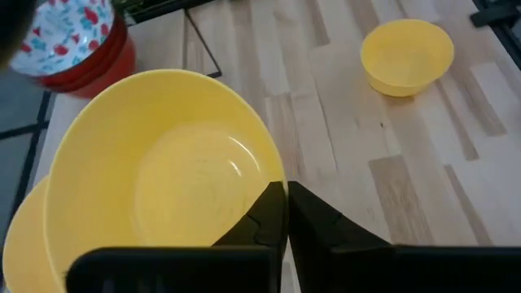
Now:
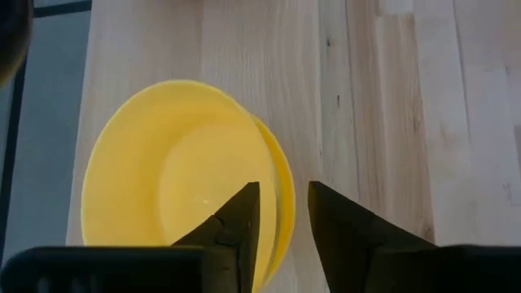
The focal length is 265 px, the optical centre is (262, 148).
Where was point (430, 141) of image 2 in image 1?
[310, 181]
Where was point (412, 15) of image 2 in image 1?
[289, 94]
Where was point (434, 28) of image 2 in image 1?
[304, 101]
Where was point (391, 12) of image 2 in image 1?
[275, 94]
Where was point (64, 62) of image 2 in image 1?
hidden
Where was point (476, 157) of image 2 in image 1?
[345, 189]
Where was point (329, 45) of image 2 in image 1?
hidden
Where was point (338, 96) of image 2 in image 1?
hidden
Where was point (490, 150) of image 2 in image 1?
[354, 181]
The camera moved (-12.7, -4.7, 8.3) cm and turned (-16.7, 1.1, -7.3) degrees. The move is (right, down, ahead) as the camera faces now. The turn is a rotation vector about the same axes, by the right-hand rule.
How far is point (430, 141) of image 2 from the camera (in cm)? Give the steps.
In image 1: (310, 181)
Lens distortion: small
Corrected for the turn = (310, 181) rotated by (16.7, -1.1, 7.3) degrees = (305, 109)
Parallax in x = 305 − 430 = -125 px
Pixels from centre = 305 − 262 = 43 px
Depth = (focal length × move right − pixels from centre × move ahead) / parallax = (265 × (-12.7) − 43 × 8.3) / (-125) = (-3365.5 − 356.9) / (-125) = -3722.4 / (-125) = 29.8 cm
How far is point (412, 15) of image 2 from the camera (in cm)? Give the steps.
In image 1: (289, 94)
Lens distortion: small
Corrected for the turn = (289, 94) rotated by (16.7, -1.1, 7.3) degrees = (299, 10)
Parallax in x = 299 − 412 = -113 px
Pixels from centre = 299 − 262 = 37 px
Depth = (focal length × move right − pixels from centre × move ahead) / parallax = (265 × (-12.7) − 37 × 8.3) / (-113) = (-3365.5 − 307.1) / (-113) = -3672.6 / (-113) = 32.5 cm
